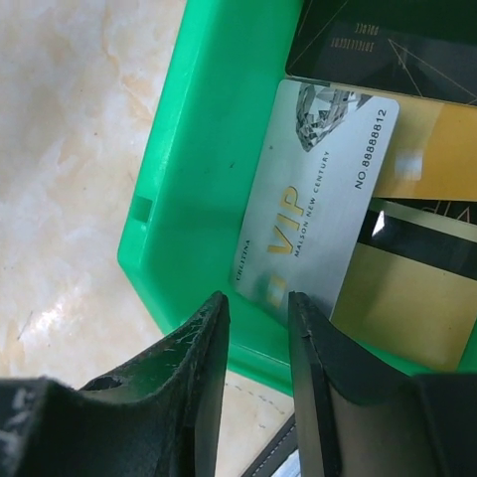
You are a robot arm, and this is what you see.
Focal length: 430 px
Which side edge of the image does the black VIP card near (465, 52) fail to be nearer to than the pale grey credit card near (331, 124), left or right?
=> Left
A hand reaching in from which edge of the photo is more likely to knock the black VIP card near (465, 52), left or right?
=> Right
